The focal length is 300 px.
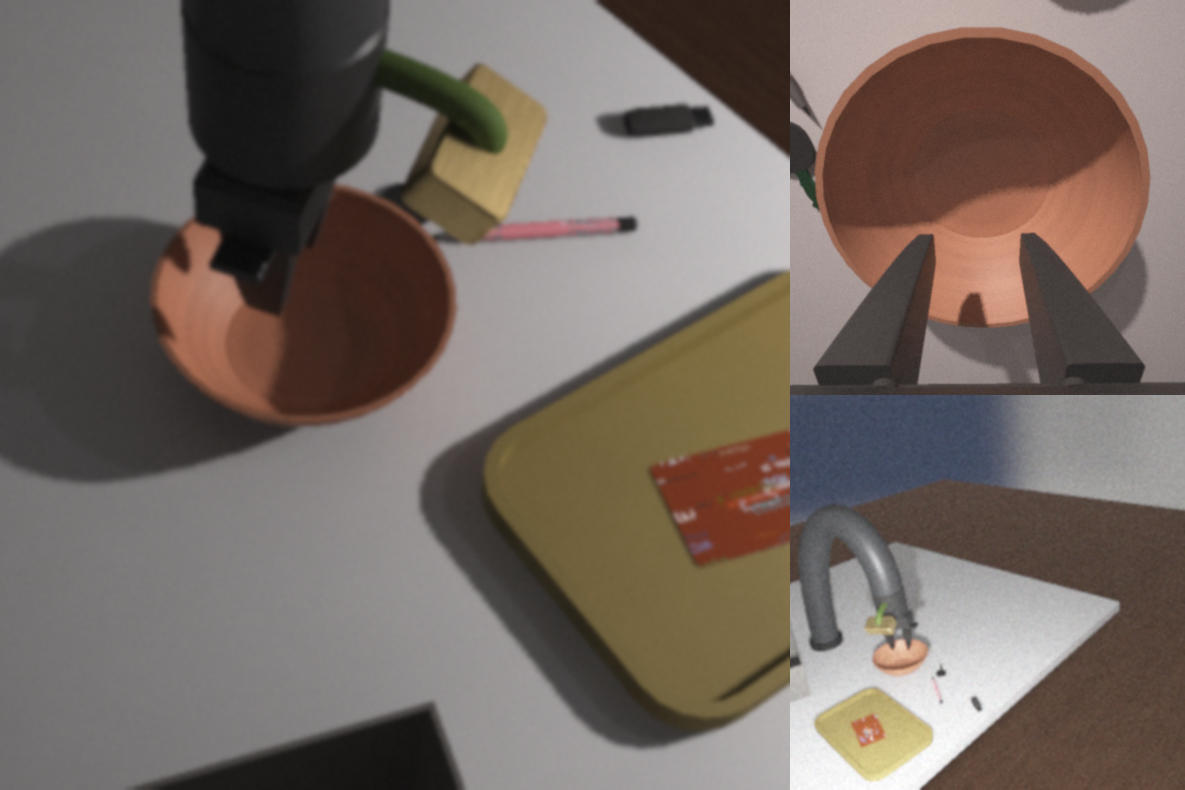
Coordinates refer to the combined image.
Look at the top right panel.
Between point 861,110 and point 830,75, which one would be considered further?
point 830,75

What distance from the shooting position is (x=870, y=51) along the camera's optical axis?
0.134 metres

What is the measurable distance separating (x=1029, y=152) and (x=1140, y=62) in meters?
0.063

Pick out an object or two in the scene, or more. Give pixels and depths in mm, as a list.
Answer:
- key (790, 152): 152 mm
- bowl (982, 167): 155 mm

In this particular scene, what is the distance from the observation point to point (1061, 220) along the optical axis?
0.159 m

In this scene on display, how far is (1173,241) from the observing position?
18.0cm

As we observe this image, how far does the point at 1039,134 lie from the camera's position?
146 mm

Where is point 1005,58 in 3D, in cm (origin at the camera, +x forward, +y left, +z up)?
(10.9, -0.7, 5.1)

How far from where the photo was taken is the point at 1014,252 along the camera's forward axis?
17.0cm

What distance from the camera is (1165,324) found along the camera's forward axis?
211mm

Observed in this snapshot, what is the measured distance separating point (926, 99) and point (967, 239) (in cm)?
8.2

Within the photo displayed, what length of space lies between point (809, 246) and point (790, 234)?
0.044ft

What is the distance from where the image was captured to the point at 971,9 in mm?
127

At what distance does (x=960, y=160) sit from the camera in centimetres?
15.3

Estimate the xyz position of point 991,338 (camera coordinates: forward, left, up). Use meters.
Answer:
(0.219, -0.002, -0.105)

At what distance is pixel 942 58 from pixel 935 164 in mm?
58
